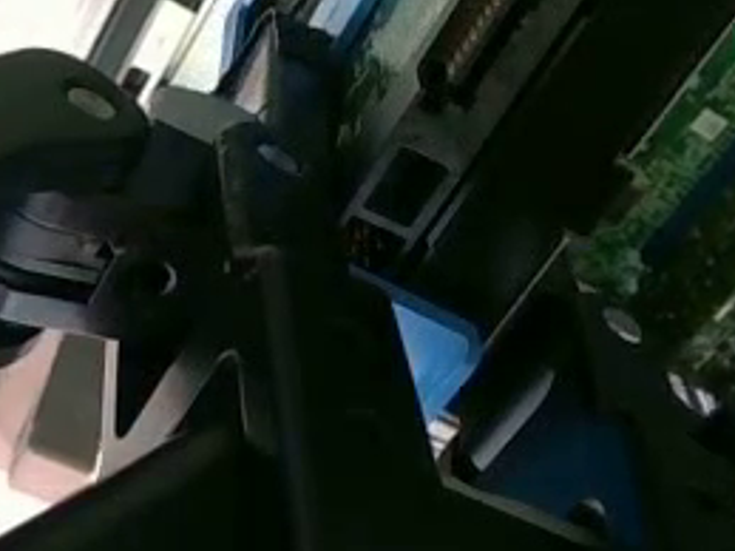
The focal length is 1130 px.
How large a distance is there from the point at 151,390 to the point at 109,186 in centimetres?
2.1

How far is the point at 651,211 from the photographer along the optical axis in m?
0.530

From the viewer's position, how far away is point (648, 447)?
0.346 ft

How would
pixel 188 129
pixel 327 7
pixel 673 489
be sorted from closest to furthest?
pixel 673 489, pixel 188 129, pixel 327 7

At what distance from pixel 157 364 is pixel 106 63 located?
0.223m

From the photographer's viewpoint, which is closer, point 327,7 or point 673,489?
point 673,489

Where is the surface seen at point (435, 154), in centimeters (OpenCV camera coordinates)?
(0.7, -1.3, 12.1)

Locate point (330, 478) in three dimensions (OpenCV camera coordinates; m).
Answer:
(-0.003, 0.014, 0.080)

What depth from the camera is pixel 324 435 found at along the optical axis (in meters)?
0.084

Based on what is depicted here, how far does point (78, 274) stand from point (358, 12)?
56 mm

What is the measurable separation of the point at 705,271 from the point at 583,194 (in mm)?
390

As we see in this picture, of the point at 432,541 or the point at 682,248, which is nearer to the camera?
the point at 432,541

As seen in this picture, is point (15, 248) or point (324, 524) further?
point (15, 248)

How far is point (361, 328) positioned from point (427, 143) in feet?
0.099

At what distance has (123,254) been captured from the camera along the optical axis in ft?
0.369

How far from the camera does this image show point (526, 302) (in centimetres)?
13.2

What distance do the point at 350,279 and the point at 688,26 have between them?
0.141 feet

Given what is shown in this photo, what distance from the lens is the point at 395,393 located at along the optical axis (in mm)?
93

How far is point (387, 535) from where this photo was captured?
0.079m

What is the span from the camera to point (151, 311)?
114 millimetres

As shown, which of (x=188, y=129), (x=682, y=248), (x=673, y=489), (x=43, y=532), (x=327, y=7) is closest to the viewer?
(x=43, y=532)

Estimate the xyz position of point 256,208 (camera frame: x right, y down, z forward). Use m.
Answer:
(-0.011, -0.006, 0.108)

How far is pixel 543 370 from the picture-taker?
0.419 feet
